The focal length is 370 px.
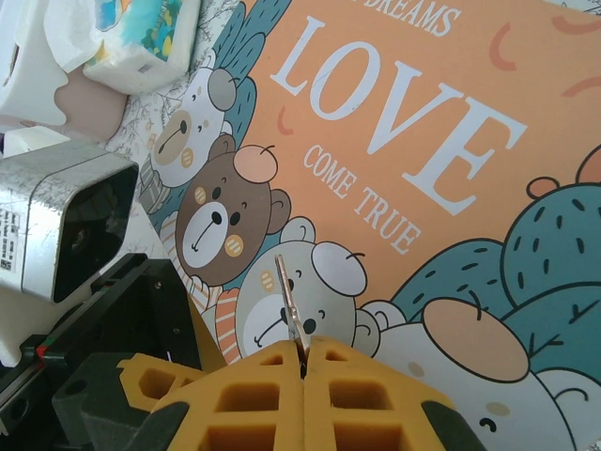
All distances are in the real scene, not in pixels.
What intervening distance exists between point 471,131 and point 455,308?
0.042 metres

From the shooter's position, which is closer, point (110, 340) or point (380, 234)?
point (380, 234)

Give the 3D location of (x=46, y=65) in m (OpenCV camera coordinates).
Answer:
(-0.210, -0.131, 0.301)

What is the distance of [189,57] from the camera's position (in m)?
0.300

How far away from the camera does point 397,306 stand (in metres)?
0.088

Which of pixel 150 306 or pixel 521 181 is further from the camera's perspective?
pixel 150 306

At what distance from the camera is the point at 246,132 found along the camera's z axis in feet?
0.442

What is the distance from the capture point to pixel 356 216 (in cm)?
9.9

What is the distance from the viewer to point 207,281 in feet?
0.435

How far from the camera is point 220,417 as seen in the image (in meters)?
0.060

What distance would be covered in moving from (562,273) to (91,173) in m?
0.122

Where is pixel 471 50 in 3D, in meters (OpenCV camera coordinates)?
(0.043, -0.044, 0.092)

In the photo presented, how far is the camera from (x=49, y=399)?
127mm

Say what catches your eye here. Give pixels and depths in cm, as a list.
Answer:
- key (289, 301): 9.8 cm

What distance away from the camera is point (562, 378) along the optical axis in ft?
0.220

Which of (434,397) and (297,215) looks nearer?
(434,397)

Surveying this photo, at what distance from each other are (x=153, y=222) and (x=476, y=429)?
140 millimetres

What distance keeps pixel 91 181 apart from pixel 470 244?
103 millimetres
